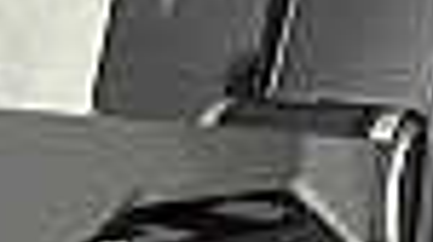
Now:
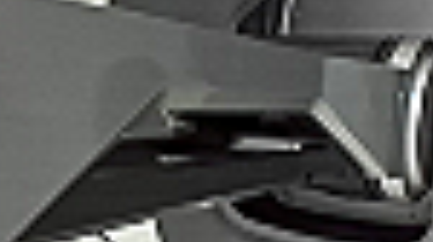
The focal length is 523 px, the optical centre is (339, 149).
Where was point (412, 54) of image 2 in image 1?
[395, 123]
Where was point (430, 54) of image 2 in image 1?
[412, 123]
